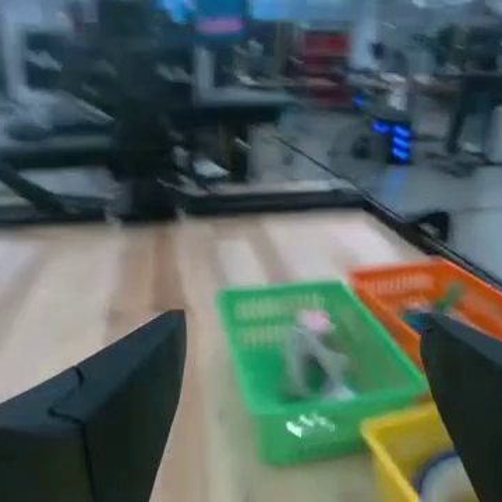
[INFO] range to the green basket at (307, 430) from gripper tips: 19 cm.
